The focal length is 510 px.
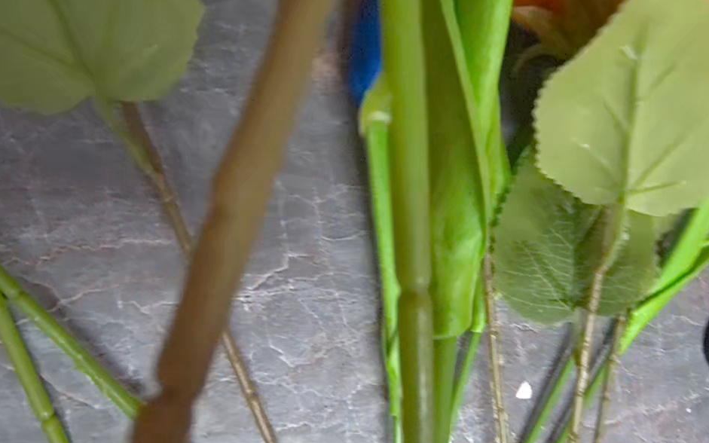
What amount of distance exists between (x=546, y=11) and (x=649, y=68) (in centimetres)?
4.8

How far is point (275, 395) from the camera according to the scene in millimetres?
204

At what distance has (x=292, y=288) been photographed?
0.684 feet

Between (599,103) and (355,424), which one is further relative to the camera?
(355,424)

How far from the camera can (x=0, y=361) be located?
18.0cm

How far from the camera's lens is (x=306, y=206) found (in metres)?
0.212

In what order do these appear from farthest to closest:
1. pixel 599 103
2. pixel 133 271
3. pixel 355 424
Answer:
pixel 355 424 → pixel 133 271 → pixel 599 103

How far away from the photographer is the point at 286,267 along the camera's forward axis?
8.19 inches

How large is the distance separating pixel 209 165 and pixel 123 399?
0.084 meters

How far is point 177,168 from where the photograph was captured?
0.199 meters

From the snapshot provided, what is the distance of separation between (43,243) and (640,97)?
20.4 centimetres

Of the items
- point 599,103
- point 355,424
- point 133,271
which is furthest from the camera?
point 355,424

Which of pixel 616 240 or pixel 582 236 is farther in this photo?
pixel 582 236

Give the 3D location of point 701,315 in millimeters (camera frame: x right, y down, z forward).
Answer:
(212, 53, 280)

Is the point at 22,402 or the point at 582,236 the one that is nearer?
the point at 22,402

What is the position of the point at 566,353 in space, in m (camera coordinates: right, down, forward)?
(0.111, 0.065, 0.248)

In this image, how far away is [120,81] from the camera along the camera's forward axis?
0.574 feet

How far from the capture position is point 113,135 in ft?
0.637

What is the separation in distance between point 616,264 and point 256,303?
150mm

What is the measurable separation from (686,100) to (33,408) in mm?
238

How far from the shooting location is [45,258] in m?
0.186

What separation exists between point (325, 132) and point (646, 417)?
232 millimetres

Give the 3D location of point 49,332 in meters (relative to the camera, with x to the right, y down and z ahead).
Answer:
(-0.099, 0.036, 0.181)
